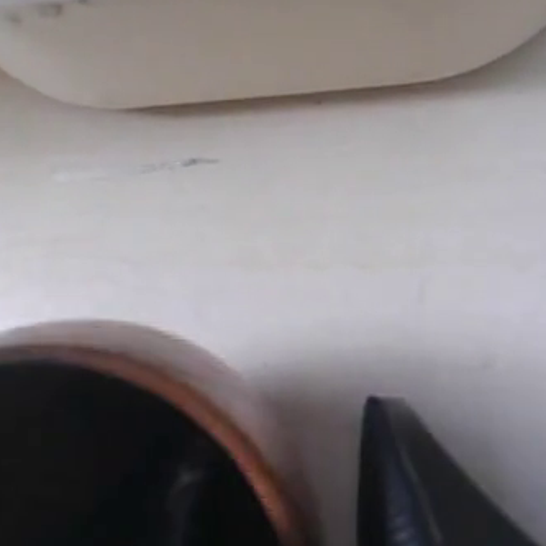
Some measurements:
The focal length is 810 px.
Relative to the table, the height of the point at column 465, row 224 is 0.0cm.
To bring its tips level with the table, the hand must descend 4.5cm.
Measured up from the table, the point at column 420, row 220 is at 0.0cm.
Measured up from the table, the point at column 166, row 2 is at 5.2cm.
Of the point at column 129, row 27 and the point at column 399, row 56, the point at column 399, row 56 is lower.
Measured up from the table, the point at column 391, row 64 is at 1.7cm.
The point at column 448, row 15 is 3.4cm above the table.
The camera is 16.7cm above the table.
